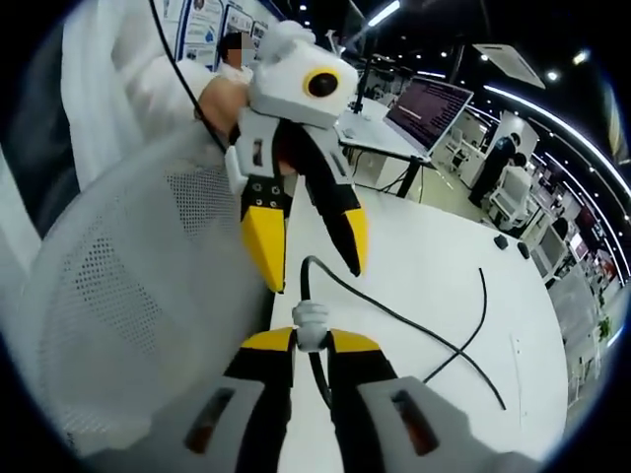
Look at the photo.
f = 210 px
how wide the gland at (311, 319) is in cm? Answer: 1.9cm
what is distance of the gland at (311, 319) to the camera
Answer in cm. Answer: 11.9cm
